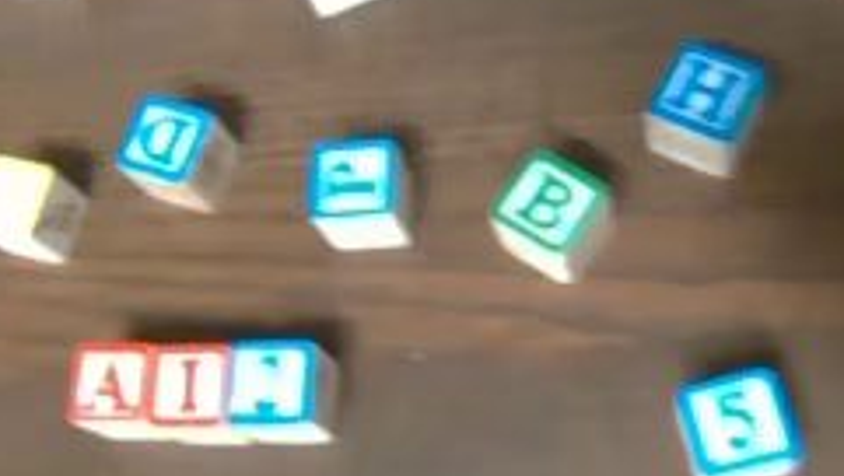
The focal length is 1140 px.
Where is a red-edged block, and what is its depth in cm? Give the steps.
Position in the image: (113, 369)
Edge pixels: (113, 344), (113, 435)
Apparent size = 435 - 344 = 91 px
Actual size ≈ 3.3 cm
Depth = focal length × actual size / apparent size = 1140 × 3.3 / 91 = 41.3 cm
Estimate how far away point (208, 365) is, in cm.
39.7
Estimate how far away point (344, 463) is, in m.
0.408
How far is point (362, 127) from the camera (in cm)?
44.3
